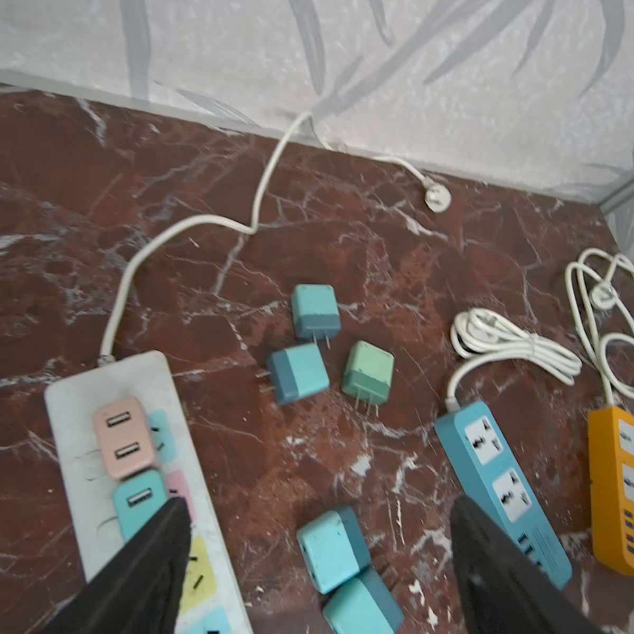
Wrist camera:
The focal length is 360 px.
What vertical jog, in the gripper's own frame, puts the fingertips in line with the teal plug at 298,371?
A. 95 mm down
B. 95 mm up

A. 95 mm down

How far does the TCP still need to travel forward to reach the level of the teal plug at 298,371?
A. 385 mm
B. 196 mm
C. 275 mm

B. 196 mm

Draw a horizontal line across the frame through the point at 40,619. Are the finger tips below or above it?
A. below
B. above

B. above

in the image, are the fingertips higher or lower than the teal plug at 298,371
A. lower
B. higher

A. lower

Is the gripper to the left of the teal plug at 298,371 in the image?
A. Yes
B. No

B. No

